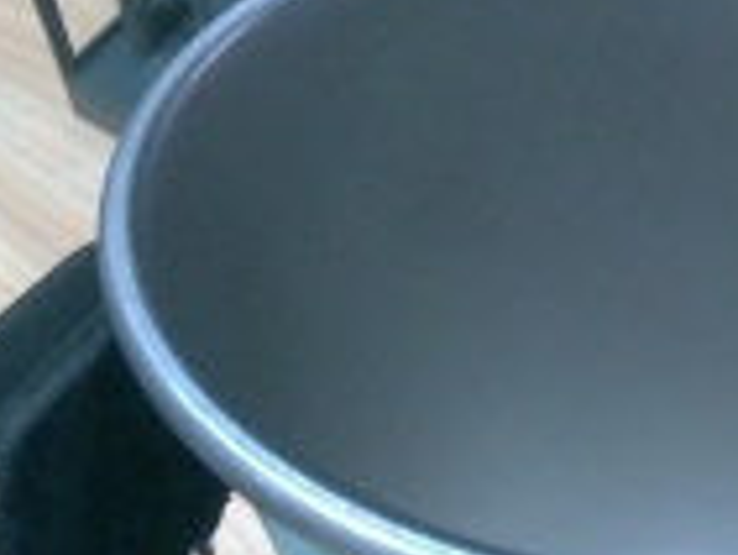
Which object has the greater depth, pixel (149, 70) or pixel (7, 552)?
pixel (149, 70)

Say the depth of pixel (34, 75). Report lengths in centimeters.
36.5

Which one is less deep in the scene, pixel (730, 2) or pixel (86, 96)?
pixel (730, 2)

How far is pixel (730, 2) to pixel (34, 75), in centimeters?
29.0

